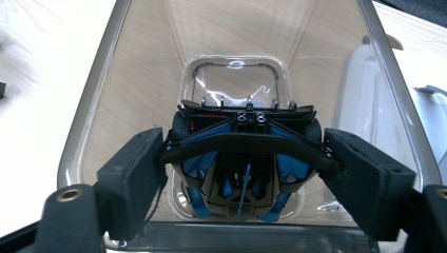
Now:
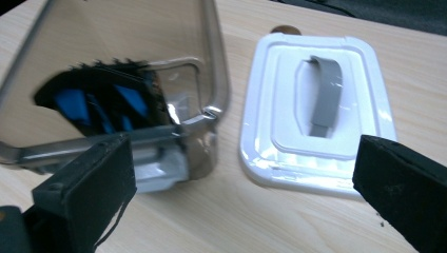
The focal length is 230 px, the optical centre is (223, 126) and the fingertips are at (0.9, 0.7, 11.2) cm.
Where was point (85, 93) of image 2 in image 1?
[222, 153]
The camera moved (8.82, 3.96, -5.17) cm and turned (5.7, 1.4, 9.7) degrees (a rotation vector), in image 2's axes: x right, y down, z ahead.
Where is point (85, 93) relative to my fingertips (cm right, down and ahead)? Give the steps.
Match in image 1: (222, 153)
Lens distortion: small
Without the rotation = (222, 153) rotated by (-5.7, -1.4, -9.7) degrees = (223, 177)
Disparity in x = 223 − 85 = 138 px
Pixels from centre = 223 − 223 = 0 px
Depth = (focal length × move right − pixels from centre × move ahead) ÷ disparity = (230 × 8.82 − 0 × (-5.17)) ÷ 138 = (2028.6 − 0) ÷ 138 = 2028.6 ÷ 138 = 14.7 cm
Right of the camera = (x − centre x) × depth ÷ focal length = (85 − 223) × 14.7 ÷ 230 = -8.8 cm
Down from the camera = (y − centre y) × depth ÷ focal length = (93 − 126) × 14.7 ÷ 230 = -2.1 cm
From the fingertips = (right, down, depth) − fingertips = (-8.8, -2.1, 14.7) − (0.9, 0.7, 11.2) = (-9.7, -2.8, 3.5) cm
If I closed now, would that point be between the fingertips? no
